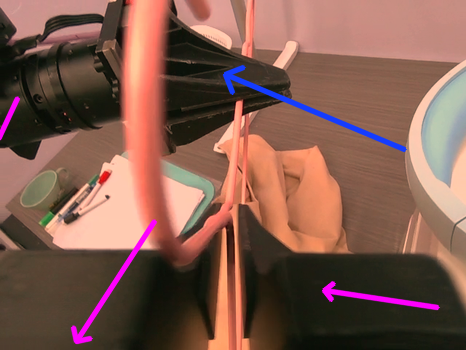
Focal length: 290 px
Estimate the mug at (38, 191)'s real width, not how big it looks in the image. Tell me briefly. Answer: Looks like 0.114 meters.
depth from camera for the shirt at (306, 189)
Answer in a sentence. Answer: It's roughly 0.444 meters from the lens.
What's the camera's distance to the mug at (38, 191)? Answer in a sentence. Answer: That's 0.650 meters.
